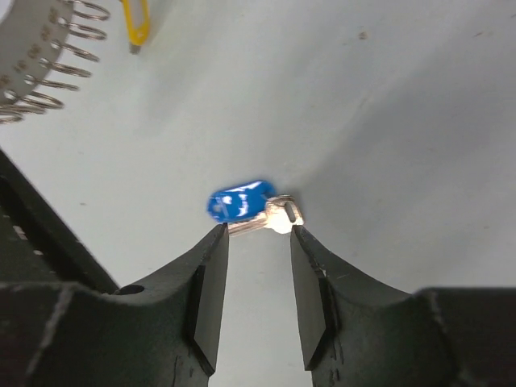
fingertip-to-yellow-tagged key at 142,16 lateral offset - 0.08 metres to the left
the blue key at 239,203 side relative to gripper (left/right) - left
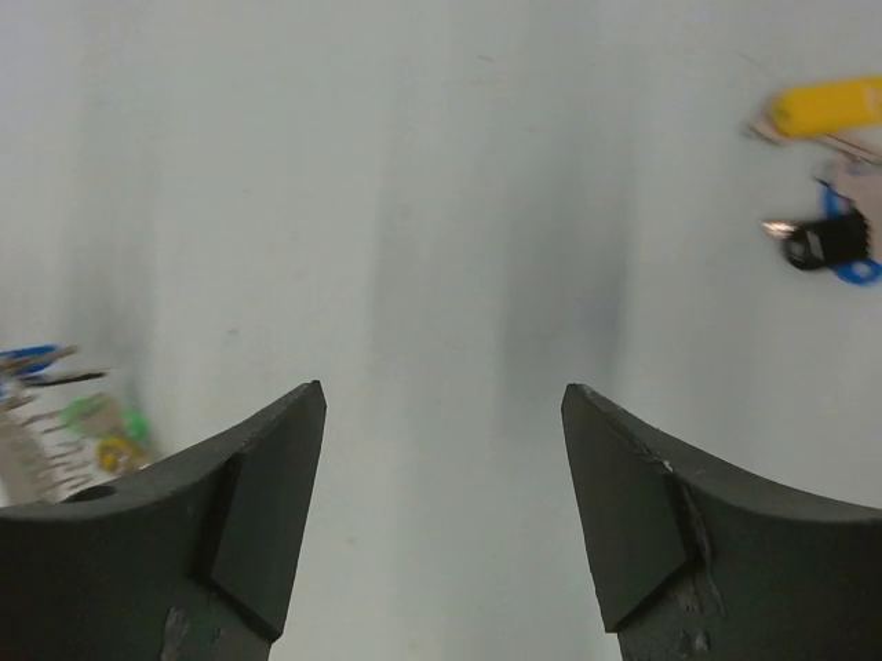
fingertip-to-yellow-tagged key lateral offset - 0.17 metres to the right
